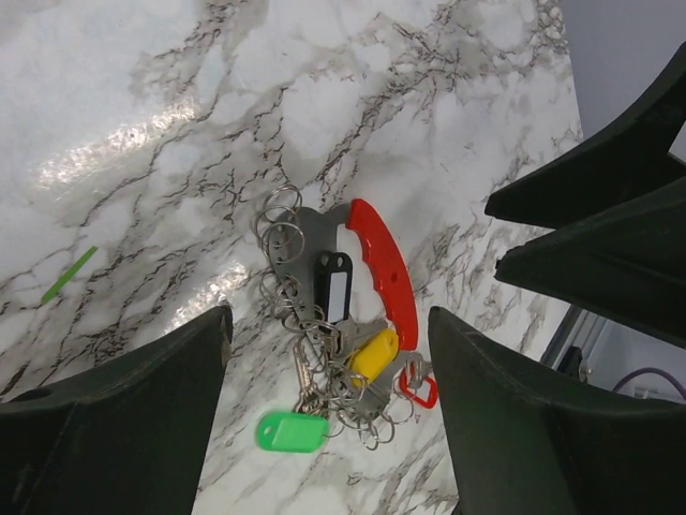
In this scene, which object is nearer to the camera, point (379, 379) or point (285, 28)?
point (285, 28)

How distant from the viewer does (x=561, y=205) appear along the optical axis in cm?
22.7

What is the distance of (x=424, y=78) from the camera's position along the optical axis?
0.996 ft

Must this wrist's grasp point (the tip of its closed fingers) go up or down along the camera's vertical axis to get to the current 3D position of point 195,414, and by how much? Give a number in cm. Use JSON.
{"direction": "down", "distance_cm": 2.3}

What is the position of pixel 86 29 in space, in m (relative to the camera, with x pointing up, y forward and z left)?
(0.091, 0.162, 0.101)

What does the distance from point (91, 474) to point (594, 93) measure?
0.62 meters

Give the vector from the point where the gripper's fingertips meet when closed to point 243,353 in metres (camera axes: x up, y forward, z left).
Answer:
(-0.028, 0.066, 0.046)

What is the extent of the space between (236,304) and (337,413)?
0.329 feet

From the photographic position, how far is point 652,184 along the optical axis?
0.21 metres

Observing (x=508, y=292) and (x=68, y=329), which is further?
(x=508, y=292)

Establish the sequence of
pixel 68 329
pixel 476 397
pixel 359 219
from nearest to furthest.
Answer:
pixel 476 397 → pixel 68 329 → pixel 359 219

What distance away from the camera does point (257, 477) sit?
0.22 meters

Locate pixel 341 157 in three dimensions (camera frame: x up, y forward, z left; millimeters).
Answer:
(64, 253, 3)

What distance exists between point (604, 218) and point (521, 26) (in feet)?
1.08

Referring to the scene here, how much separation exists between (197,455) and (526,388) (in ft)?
0.30

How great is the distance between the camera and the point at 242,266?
0.21m

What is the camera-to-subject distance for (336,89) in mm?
248

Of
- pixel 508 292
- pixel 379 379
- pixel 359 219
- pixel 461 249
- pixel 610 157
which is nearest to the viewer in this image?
pixel 610 157

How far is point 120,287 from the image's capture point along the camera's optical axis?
0.17 meters

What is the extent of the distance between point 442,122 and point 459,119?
0.081 ft

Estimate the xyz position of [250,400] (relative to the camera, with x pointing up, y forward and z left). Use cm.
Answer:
(-7.2, 21.9, 5.0)

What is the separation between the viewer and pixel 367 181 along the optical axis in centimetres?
26.8

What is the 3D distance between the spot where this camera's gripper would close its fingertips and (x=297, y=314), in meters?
0.09

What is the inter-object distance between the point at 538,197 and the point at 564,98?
1.063 feet

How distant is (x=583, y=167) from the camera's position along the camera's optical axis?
21.5cm

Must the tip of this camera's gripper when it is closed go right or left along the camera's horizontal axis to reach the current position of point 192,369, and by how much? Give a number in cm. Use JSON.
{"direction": "left", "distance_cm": 3.5}

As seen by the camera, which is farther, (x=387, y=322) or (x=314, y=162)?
(x=387, y=322)
